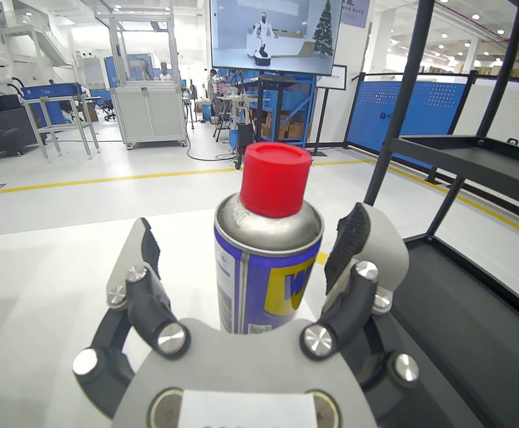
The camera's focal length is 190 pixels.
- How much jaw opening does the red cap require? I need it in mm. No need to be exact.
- 32 mm.
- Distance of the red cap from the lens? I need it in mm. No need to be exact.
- 89 mm.
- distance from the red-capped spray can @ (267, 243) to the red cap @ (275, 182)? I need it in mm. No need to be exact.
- 29 mm.
